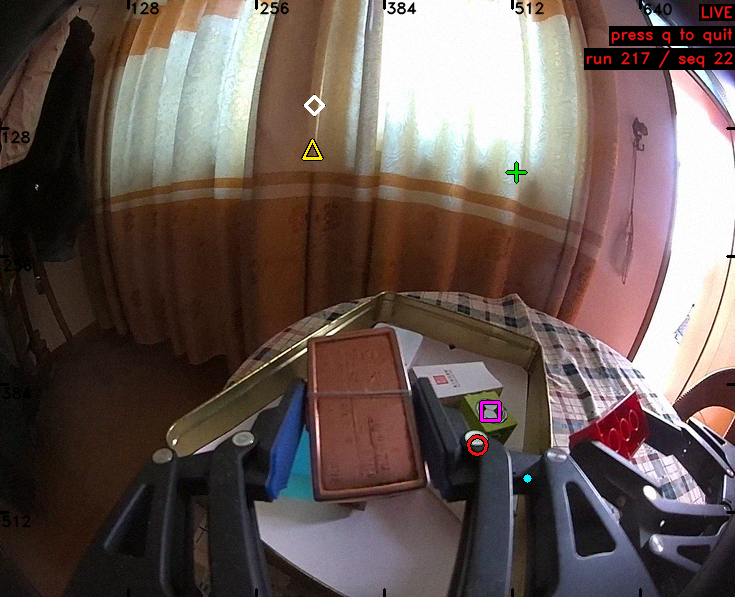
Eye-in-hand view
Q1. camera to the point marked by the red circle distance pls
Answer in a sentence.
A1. The distance from the camera to the point marked by the red circle is 7.1 cm.

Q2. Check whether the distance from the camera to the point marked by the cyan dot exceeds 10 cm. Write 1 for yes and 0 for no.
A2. 0

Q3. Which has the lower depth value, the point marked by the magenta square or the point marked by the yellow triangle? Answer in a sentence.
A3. The nearer to the camera, of the point marked by the magenta square and the point marked by the yellow triangle, is the point marked by the magenta square.

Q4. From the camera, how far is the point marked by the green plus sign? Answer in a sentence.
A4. Measured from the camera, the point marked by the green plus sign is 55.9 cm away.

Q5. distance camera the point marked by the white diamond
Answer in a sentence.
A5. The point marked by the white diamond sits 57.7 cm from the camera.

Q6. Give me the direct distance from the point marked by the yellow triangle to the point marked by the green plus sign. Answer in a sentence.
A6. The actual distance between the point marked by the yellow triangle and the point marked by the green plus sign is close to 50.5 cm.

